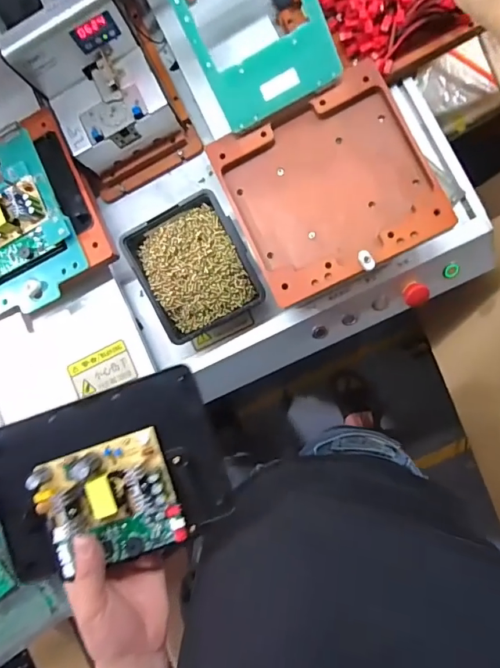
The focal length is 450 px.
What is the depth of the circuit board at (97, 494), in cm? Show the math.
Opposite edges: (35, 512), (168, 468)
Physical size ≈ 10.7 cm
Apparent size = √((168 − 35)² + (512 − 468)²) = 140 px
Distance = focal length × physical size ÷ apparent size = 450 × 10.7 ÷ 140 = 34.4 cm
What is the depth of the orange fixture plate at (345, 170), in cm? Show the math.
Opposite edges: (241, 229), (416, 140)
Physical size ≈ 21.0 cm
Apparent size = √((416 − 241)² + (229 − 140)²) = 196 px
Distance = focal length × physical size ÷ apparent size = 450 × 21.0 ÷ 196 = 48.2 cm
